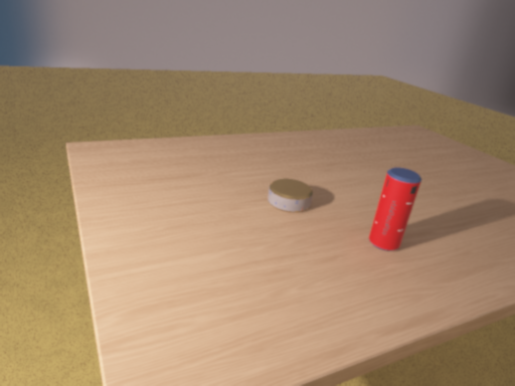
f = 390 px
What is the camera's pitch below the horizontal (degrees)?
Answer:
27
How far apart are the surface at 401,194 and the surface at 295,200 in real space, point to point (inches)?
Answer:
8
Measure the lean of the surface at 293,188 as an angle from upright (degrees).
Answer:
90
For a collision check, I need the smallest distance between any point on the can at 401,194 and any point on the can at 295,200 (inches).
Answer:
5
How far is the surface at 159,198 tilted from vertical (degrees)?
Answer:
90
